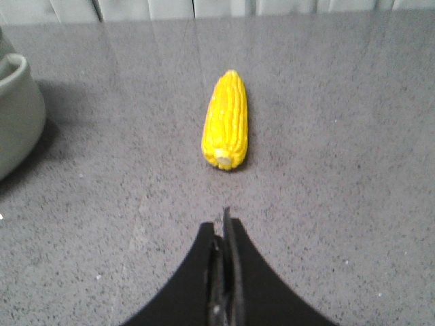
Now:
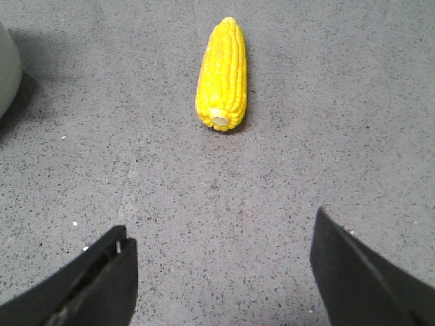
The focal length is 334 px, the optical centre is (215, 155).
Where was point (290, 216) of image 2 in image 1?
[289, 247]
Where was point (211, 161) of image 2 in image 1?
[216, 196]
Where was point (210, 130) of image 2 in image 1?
[214, 169]
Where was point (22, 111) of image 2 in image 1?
[44, 152]
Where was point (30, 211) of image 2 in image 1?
[48, 242]
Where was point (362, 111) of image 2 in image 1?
[353, 152]
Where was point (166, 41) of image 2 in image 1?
[175, 91]
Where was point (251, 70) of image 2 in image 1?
[252, 115]
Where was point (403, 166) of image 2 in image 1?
[392, 201]
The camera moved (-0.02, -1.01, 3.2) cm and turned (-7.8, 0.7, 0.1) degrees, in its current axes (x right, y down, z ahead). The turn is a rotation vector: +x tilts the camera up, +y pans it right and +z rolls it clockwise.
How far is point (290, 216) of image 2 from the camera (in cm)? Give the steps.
Match in image 1: (289, 247)
Lens distortion: small
Without the rotation = (289, 247) rotated by (7.8, -0.7, -0.1) degrees = (283, 199)
Shift in y = 199 - 216 = -17 px
Pixels from centre = 199 - 155 = 44 px
Depth = (focal length * move down - pixels from centre * move ahead) / shift = (334 * (-1.01) - 44 * 3.2) / (-17) = (-337.34 - 140.8) / (-17) = -478.14 / (-17) = 28.1 cm
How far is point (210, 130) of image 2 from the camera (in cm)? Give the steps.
Match in image 1: (214, 169)
Lens distortion: small
Without the rotation = (214, 169) rotated by (7.8, -0.7, -0.1) degrees = (210, 123)
Shift in y = 123 - 130 = -7 px, too small to triangulate
Depth: about 35.5 cm
